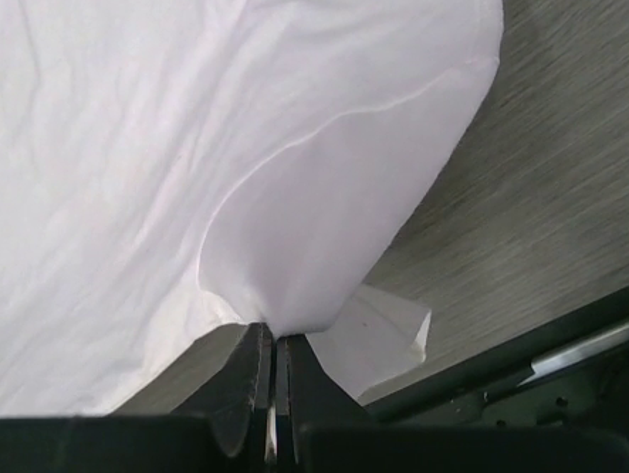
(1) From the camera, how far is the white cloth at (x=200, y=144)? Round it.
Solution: 0.42m.
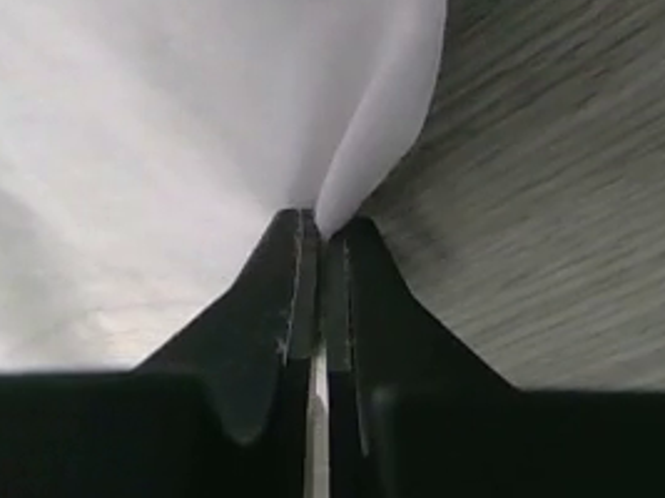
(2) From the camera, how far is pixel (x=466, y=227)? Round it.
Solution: 0.15m.
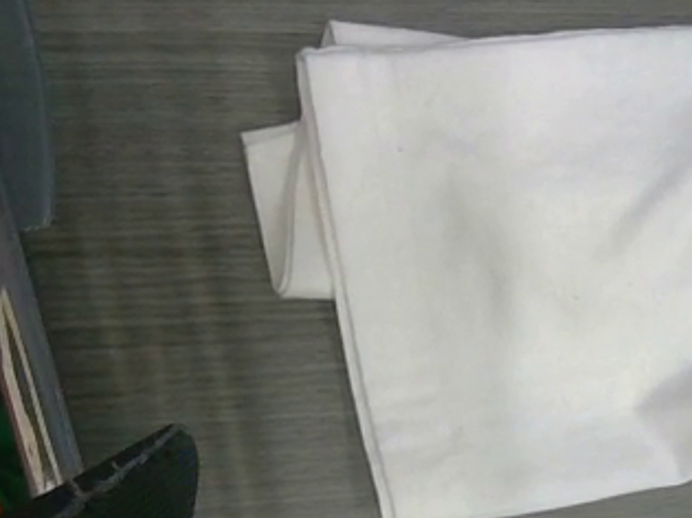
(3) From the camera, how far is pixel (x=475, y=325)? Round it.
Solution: 0.30m.
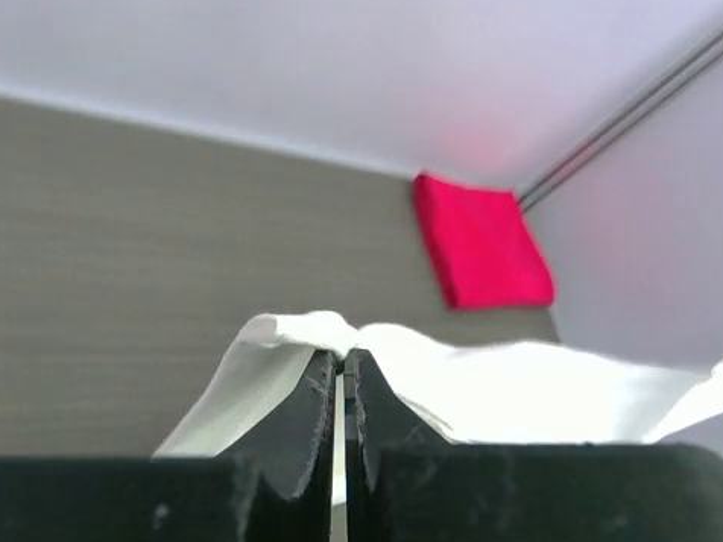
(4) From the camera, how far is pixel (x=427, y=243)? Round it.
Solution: 0.92m.
